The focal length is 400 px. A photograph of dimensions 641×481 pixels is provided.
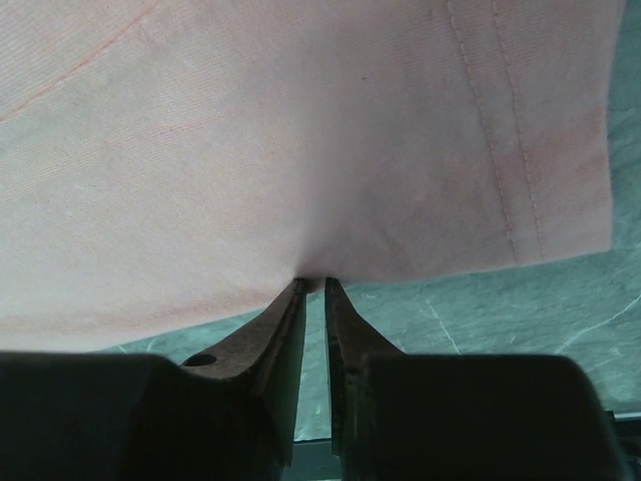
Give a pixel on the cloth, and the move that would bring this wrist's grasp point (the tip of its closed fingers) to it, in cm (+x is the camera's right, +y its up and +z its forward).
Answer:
(301, 131), offset (-0.1, 4.6, -4.8)

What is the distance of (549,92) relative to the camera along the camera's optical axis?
3.55 inches

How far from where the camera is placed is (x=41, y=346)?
7.87 inches

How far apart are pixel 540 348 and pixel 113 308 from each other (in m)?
0.196

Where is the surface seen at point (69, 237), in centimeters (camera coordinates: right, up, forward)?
(-9.0, 0.0, 13.6)

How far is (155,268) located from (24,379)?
12.2cm

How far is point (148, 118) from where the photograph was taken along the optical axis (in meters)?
0.099

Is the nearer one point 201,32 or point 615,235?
point 201,32

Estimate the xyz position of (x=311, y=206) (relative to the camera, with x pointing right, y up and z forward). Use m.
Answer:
(-0.005, 0.010, 0.121)

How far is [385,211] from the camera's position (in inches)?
4.77

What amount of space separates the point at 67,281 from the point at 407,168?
0.458 ft

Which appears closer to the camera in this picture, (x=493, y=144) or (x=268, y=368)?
(x=268, y=368)

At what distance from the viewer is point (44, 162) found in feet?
0.366

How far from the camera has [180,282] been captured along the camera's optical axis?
15.4 centimetres

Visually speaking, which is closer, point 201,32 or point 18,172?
point 201,32

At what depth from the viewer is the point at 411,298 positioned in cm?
15.7

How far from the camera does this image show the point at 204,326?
0.591ft

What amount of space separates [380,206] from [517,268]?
0.196 ft
